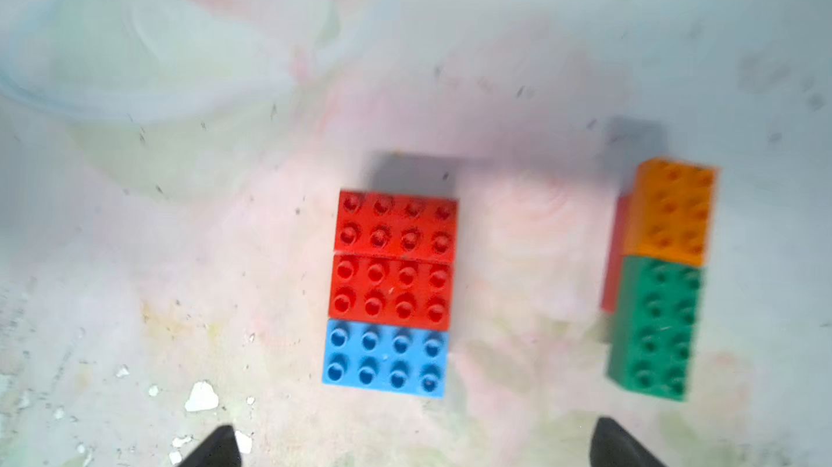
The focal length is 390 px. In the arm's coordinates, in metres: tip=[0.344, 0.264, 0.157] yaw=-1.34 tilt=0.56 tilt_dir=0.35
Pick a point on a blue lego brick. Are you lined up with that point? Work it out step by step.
Blue lego brick: at (378, 357)
Where the gripper would land: (422, 339)
Error right in the image ≈ -0.023 m
Error up in the image ≈ -0.009 m
Image right, in the arm's axes = (cos(yaw), sin(yaw)) = (cos(-1.34), sin(-1.34)) = (0.229, -0.973)
Image up, in the arm's axes = (-sin(yaw), cos(yaw)) = (0.973, 0.229)
Move = error right × image right + error up × image up = -0.023 × (0.229, -0.973) + (-0.009) × (0.973, 0.229) = (-0.014, 0.020) m
Goal = tip + move = (0.344, 0.264) + (-0.014, 0.020) = (0.330, 0.284) m
Distance to move = √((-0.014)² + 0.020²) = 0.024 m
Lined up (within 0.02 m)? 0.024 ≥ 0.02, so no
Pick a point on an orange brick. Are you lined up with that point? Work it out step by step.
Orange brick: at (673, 188)
Where the gripper would land: (422, 339)
Error right in the image ≈ 0.127 m
Error up in the image ≈ 0.073 m
Image right, in the arm's axes = (cos(yaw), sin(yaw)) = (cos(-1.34), sin(-1.34)) = (0.229, -0.973)
Image up, in the arm's axes = (-sin(yaw), cos(yaw)) = (0.973, 0.229)
Move = error right × image right + error up × image up = 0.127 × (0.229, -0.973) + 0.073 × (0.973, 0.229) = (0.100, -0.107) m
Goal = tip + move = (0.344, 0.264) + (0.100, -0.107) = (0.444, 0.157) m
Distance to move = √(0.100² + (-0.107)²) = 0.146 m
Lined up (within 0.02 m)? 0.146 ≥ 0.02, so no
